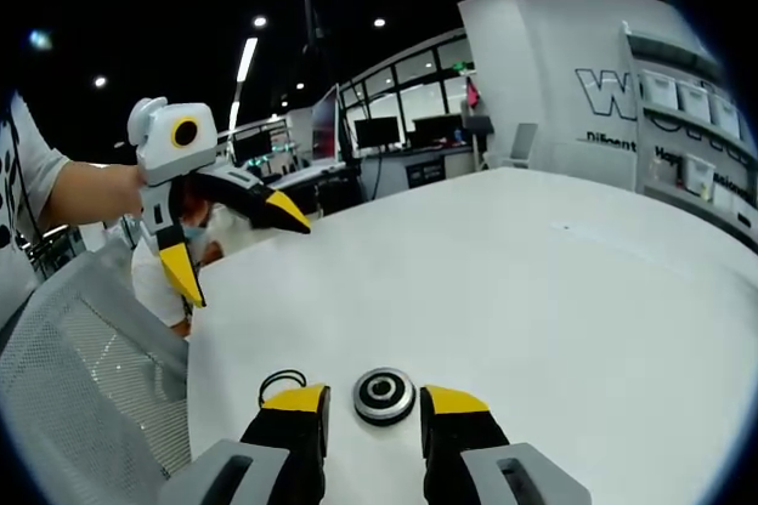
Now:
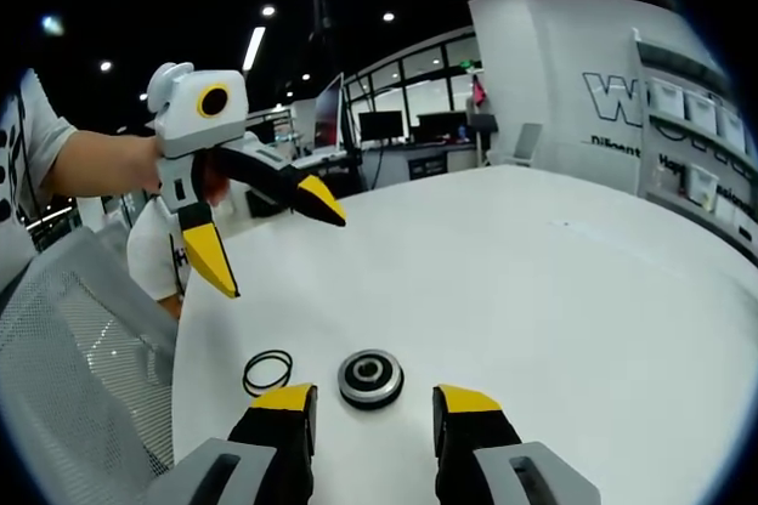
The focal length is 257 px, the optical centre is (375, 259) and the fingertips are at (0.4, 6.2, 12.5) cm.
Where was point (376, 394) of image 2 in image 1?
[390, 411]
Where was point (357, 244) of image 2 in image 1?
[357, 255]
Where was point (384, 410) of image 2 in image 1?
[398, 426]
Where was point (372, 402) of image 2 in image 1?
[386, 419]
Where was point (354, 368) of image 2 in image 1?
[367, 387]
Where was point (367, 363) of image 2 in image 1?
[380, 382]
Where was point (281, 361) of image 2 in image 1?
[295, 380]
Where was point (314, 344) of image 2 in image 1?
[325, 362]
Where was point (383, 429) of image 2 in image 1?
[397, 444]
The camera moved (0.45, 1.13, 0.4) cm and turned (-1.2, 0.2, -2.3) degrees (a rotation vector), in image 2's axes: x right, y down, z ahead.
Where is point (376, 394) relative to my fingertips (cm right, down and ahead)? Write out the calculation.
Same point in image 1: (390, 411)
Lens distortion: too large to triangulate
Depth ≈ 14.0 cm
Right of the camera ≈ 0.1 cm
Down from the camera ≈ 8.1 cm
Offset = (right, down, depth) − fingertips = (0.1, 8.1, 14.0) − (0.4, 6.2, 12.5) = (-0.3, 1.9, 1.5) cm
Would the fingertips close on that exact spot? no
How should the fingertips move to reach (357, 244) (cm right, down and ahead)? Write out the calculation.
Same point in image 1: (357, 255)
Lens distortion: small
Without the rotation = (357, 255) rotated by (1.2, -0.2, 2.3) degrees = (356, 249)
Parallax in y = 249 − 244 = 5 px, too small to triangulate
Depth ≈ 37.8 cm
Right of the camera = (x − centre x) × depth / focal length = (357 − 375) × 37.8 / 257 = -2.6 cm
Down from the camera = (y − centre y) × depth / focal length = (244 − 259) × 37.8 / 257 = -2.2 cm
Offset = (right, down, depth) − fingertips = (-2.6, -2.2, 37.8) − (0.4, 6.2, 12.5) = (-3.0, -8.4, 25.3) cm
Would the fingertips close on that exact spot? no
